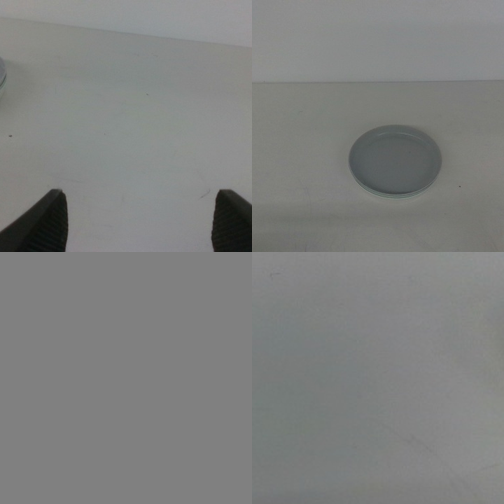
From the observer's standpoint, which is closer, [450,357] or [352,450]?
[352,450]

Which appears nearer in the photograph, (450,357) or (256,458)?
(256,458)

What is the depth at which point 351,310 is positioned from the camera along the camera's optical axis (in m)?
0.47

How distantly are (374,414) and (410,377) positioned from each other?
1.95 inches

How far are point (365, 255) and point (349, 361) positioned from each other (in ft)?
0.60

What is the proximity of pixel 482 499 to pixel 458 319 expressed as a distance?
186 mm

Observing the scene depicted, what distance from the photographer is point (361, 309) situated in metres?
0.48

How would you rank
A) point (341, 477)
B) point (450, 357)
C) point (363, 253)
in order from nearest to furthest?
point (341, 477) < point (450, 357) < point (363, 253)

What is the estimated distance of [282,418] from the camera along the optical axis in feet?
1.17

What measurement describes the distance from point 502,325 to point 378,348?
0.335 feet

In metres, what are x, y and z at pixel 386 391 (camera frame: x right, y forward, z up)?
(0.005, 0.393, -0.009)

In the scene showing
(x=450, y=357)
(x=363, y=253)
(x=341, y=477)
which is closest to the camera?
(x=341, y=477)

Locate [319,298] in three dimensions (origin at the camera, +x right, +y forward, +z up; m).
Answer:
(-0.047, 0.486, 0.064)

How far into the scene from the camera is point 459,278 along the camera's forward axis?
0.54m

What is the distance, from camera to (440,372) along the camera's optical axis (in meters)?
0.42

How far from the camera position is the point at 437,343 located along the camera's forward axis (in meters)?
0.45

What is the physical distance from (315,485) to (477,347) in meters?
0.19

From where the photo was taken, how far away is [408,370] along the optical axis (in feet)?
1.36

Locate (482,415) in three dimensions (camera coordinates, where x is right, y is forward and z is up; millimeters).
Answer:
(63, 384, -23)

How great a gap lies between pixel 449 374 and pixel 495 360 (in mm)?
40

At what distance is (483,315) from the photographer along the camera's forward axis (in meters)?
0.49

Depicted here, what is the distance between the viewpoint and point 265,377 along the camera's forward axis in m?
0.39

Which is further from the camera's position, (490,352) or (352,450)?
(490,352)
